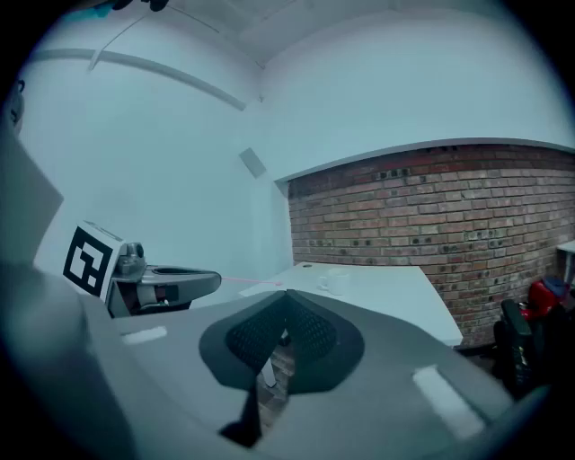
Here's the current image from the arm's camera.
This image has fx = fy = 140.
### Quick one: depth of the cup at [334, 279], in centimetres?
50.9 cm.

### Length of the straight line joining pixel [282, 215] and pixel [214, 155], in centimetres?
67.4 cm.

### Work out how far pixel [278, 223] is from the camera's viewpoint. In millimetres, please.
1045 mm.

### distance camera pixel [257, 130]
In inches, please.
41.7 in.

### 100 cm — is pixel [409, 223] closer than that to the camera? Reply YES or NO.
YES.

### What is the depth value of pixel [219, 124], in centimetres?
82.8 cm.

